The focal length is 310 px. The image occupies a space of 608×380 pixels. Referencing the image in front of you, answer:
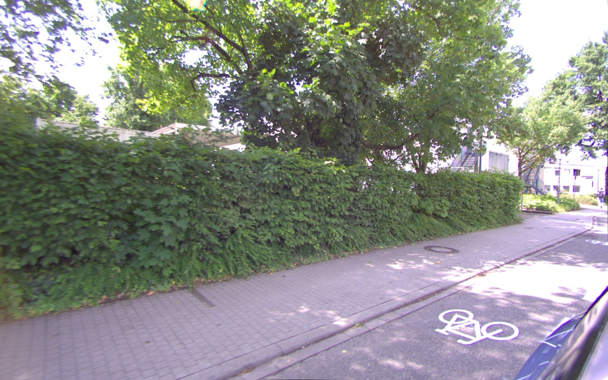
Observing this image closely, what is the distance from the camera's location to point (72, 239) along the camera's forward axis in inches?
146

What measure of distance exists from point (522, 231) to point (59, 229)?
12285 millimetres

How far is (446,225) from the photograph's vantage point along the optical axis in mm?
9501

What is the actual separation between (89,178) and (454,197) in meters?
9.47

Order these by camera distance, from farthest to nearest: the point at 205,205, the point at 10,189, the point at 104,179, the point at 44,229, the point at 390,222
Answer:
the point at 390,222 → the point at 205,205 → the point at 104,179 → the point at 44,229 → the point at 10,189

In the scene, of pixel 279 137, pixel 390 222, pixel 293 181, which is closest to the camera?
pixel 293 181

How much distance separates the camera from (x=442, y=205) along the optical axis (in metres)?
9.40

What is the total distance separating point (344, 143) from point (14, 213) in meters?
7.94

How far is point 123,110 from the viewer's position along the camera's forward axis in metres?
29.2

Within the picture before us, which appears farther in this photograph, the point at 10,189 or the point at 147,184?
the point at 147,184

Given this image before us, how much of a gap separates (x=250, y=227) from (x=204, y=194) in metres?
1.34

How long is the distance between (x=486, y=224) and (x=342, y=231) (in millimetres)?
7451

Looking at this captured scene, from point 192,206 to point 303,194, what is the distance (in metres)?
2.06

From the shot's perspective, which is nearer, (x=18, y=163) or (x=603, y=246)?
(x=18, y=163)

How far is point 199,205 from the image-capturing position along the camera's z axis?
4.72 metres

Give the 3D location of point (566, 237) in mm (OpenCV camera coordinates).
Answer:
(8130, 1495, 9567)

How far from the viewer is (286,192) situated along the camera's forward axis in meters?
5.67

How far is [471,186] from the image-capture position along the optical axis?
10452mm

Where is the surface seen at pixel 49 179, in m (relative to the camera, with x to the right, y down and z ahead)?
(-2.88, -0.08, 3.61)

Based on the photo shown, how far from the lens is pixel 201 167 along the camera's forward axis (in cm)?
465

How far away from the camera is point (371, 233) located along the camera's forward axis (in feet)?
24.3

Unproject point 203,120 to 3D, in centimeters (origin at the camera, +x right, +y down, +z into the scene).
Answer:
(-151, -100, 493)

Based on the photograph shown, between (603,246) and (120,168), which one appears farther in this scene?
(603,246)
